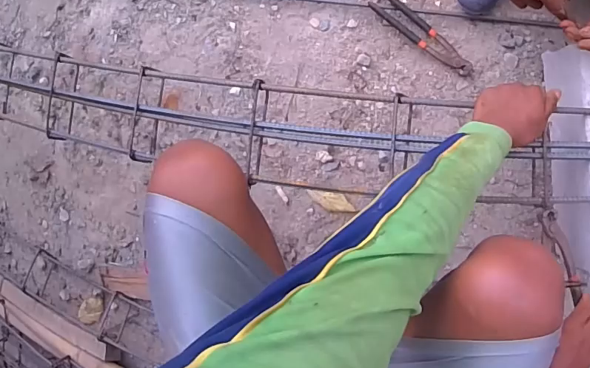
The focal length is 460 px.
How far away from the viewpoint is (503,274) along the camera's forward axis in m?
0.352

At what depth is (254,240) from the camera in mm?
440

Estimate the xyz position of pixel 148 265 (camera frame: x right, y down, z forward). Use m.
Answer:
(-0.168, 0.099, 0.491)

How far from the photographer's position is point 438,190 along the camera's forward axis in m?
0.386

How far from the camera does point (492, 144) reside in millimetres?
451

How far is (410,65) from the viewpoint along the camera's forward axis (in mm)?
776

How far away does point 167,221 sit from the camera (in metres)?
0.446

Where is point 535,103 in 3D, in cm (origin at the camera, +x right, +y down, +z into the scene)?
(29.9, -9.3, 50.6)

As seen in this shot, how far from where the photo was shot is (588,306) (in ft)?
1.646

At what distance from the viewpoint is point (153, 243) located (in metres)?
0.468

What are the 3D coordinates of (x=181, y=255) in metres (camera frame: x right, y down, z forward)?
(-0.116, 0.076, 0.447)

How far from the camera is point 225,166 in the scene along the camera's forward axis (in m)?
0.455
